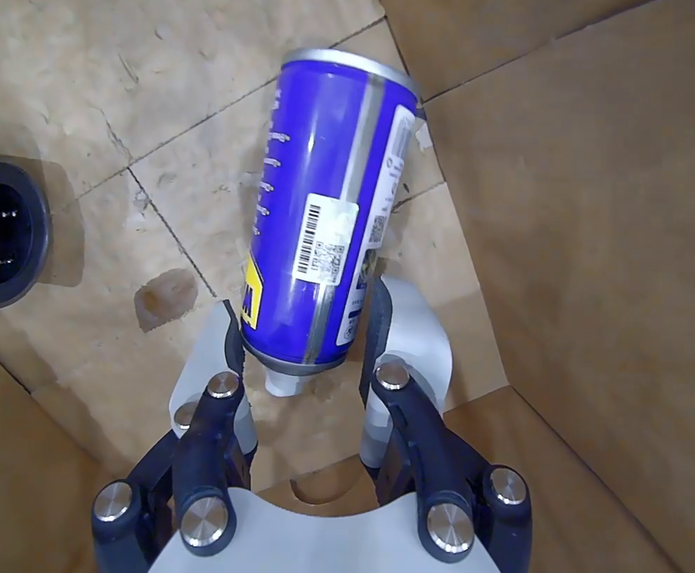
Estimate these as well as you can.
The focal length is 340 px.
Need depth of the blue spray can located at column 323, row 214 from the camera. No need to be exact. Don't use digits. ninety-seven millimetres
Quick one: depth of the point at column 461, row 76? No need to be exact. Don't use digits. ninety-five millimetres
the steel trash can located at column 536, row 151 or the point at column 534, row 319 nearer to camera can't see any steel trash can
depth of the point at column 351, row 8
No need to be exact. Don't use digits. one hundred fifteen millimetres
